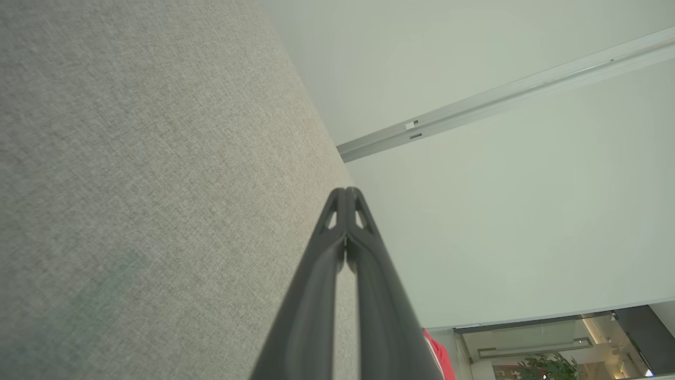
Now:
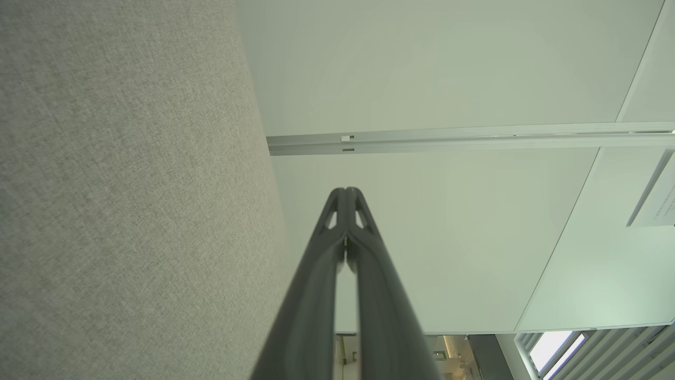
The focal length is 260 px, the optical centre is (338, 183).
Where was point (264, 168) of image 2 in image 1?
[340, 170]
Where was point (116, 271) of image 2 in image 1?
[245, 267]
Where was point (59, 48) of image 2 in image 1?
[170, 103]
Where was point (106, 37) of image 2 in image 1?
[196, 87]
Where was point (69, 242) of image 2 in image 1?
[208, 246]
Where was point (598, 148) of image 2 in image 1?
out of view
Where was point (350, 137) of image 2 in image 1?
[414, 123]
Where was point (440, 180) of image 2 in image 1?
[529, 139]
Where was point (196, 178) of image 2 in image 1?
[286, 185]
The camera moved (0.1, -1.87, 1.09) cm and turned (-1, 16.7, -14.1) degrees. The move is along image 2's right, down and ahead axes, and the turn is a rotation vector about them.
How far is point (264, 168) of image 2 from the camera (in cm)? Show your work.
Match in image 1: (340, 170)
Lens distortion: small
Corrected for the turn = (340, 170) rotated by (1, -16.7, 14.1) degrees = (267, 156)
Shift in y = 156 - 168 = -12 px
Pixels from centre = 156 - 183 = -27 px
Depth = (focal length × move down - pixels from centre × move ahead) / shift = (260 × (-1.87) - (-27) × 1.09) / (-12) = (-486.2 - (-29.43)) / (-12) = -456.77 / (-12) = 38.1 cm
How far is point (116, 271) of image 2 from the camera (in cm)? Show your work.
Match in image 1: (245, 267)
Lens distortion: too large to triangulate
Depth ≈ 14.5 cm
